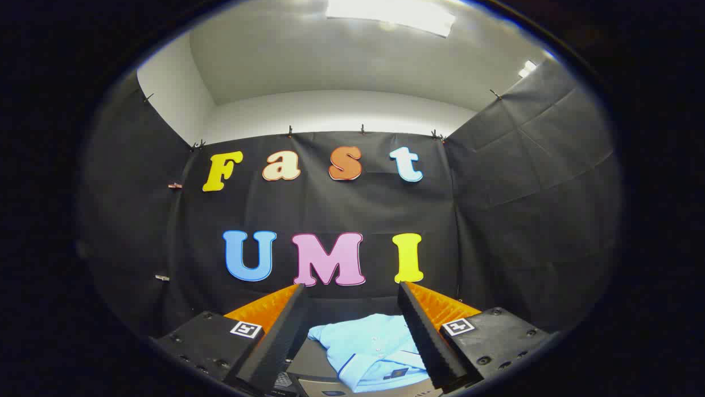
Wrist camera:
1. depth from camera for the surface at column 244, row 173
~100.4 centimeters.
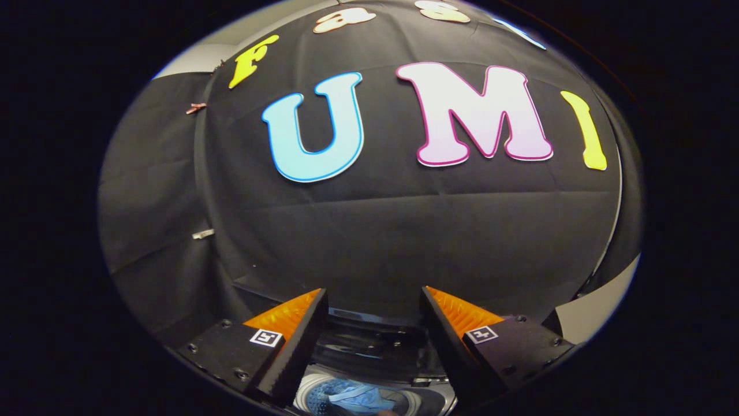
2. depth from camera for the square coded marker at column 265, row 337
~6.1 centimeters.
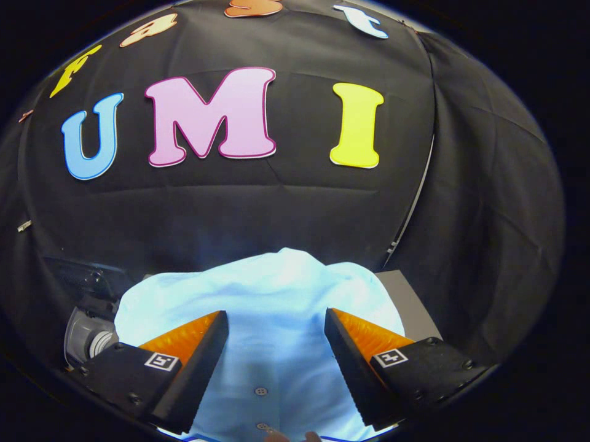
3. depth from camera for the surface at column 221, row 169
~46.8 centimeters.
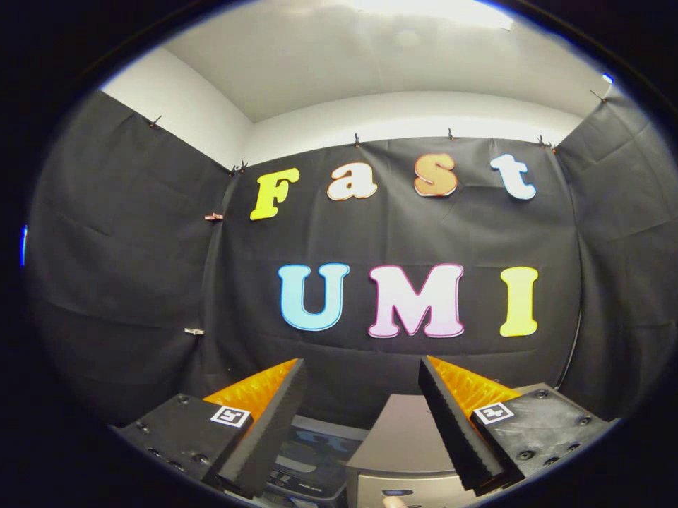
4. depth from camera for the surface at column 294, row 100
~200.3 centimeters.
